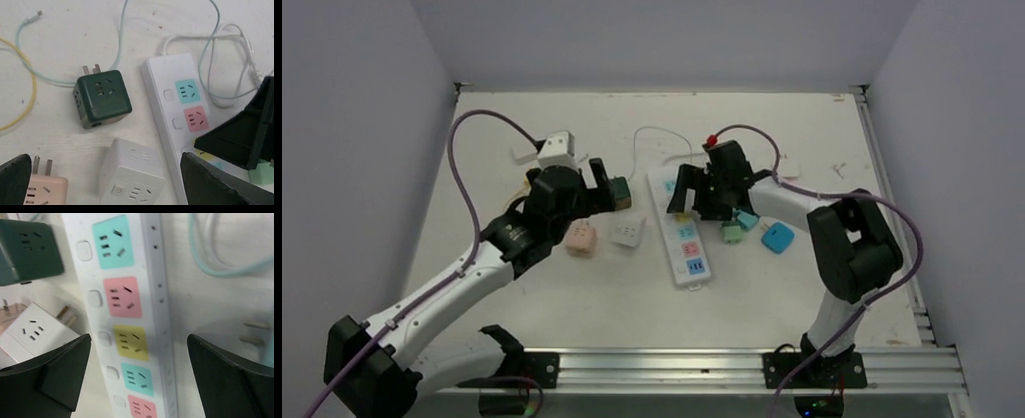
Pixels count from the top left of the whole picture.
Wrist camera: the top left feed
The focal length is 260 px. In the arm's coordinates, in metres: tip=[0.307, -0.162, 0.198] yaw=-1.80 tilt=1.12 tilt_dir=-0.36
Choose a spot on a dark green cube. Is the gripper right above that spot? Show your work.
Dark green cube: pixel (102, 98)
Going straight down, the gripper lands at: (71, 171)
Error right in the picture ~ 0.026 m
Error up in the picture ~ 0.080 m
Picture right, in the arm's axes = (cos(yaw), sin(yaw)) = (cos(-1.80), sin(-1.80)) = (-0.227, -0.974)
Picture up, in the arm's axes = (-sin(yaw), cos(yaw)) = (0.974, -0.227)
Move = error right * picture right + error up * picture up = 0.026 * (-0.227, -0.974) + 0.080 * (0.974, -0.227) = (0.072, -0.043) m
Goal = tip + move = (0.307, -0.162) + (0.072, -0.043) = (0.379, -0.205) m
Length of the move = sqrt(0.072**2 + (-0.043)**2) = 0.084 m
Lined up (within 0.02 m)? 0.084 >= 0.02, so no
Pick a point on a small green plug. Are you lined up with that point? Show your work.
Small green plug: pixel (263, 173)
Going straight down, the gripper lands at: (71, 171)
Error right in the picture ~ 0.284 m
Error up in the picture ~ -0.001 m
Picture right, in the arm's axes = (cos(yaw), sin(yaw)) = (cos(-1.80), sin(-1.80)) = (-0.227, -0.974)
Picture up, in the arm's axes = (-sin(yaw), cos(yaw)) = (0.974, -0.227)
Move = error right * picture right + error up * picture up = 0.284 * (-0.227, -0.974) + (-0.001) * (0.974, -0.227) = (-0.065, -0.276) m
Goal = tip + move = (0.307, -0.162) + (-0.065, -0.276) = (0.242, -0.438) m
Length of the move = sqrt((-0.065)**2 + (-0.276)**2) = 0.284 m
Lined up (within 0.02 m)? 0.284 >= 0.02, so no
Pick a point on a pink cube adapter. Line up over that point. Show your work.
Pink cube adapter: pixel (42, 203)
Going straight down, the gripper lands at: (71, 171)
Error right in the picture ~ -0.033 m
Error up in the picture ~ -0.035 m
Picture right, in the arm's axes = (cos(yaw), sin(yaw)) = (cos(-1.80), sin(-1.80)) = (-0.227, -0.974)
Picture up, in the arm's axes = (-sin(yaw), cos(yaw)) = (0.974, -0.227)
Move = error right * picture right + error up * picture up = -0.033 * (-0.227, -0.974) + (-0.035) * (0.974, -0.227) = (-0.027, 0.040) m
Goal = tip + move = (0.307, -0.162) + (-0.027, 0.040) = (0.280, -0.122) m
Length of the move = sqrt((-0.027)**2 + 0.040**2) = 0.048 m
Already lined up (within 0.02 m)? 0.048 >= 0.02, so no
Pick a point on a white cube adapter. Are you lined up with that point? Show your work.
White cube adapter: pixel (129, 178)
Going straight down, the gripper lands at: (71, 171)
Error right in the picture ~ 0.053 m
Error up in the picture ~ -0.010 m
Picture right, in the arm's axes = (cos(yaw), sin(yaw)) = (cos(-1.80), sin(-1.80)) = (-0.227, -0.974)
Picture up, in the arm's axes = (-sin(yaw), cos(yaw)) = (0.974, -0.227)
Move = error right * picture right + error up * picture up = 0.053 * (-0.227, -0.974) + (-0.010) * (0.974, -0.227) = (-0.022, -0.049) m
Goal = tip + move = (0.307, -0.162) + (-0.022, -0.049) = (0.285, -0.211) m
Length of the move = sqrt((-0.022)**2 + (-0.049)**2) = 0.054 m
Lined up (within 0.02 m)? 0.054 >= 0.02, so no
